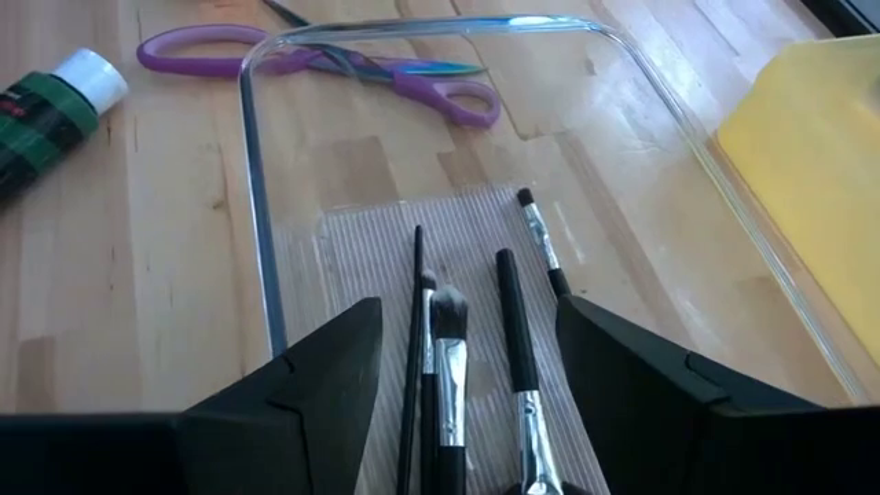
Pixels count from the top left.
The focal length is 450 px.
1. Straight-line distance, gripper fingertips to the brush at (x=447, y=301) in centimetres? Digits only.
11.5
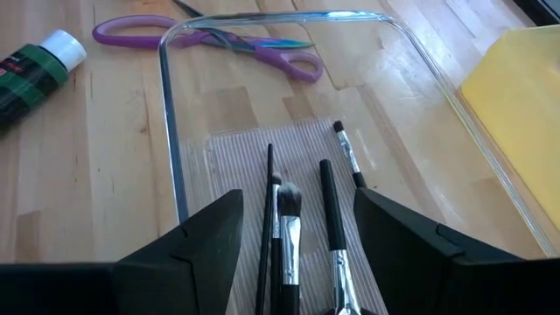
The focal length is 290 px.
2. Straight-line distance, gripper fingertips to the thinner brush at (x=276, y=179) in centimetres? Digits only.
11.9
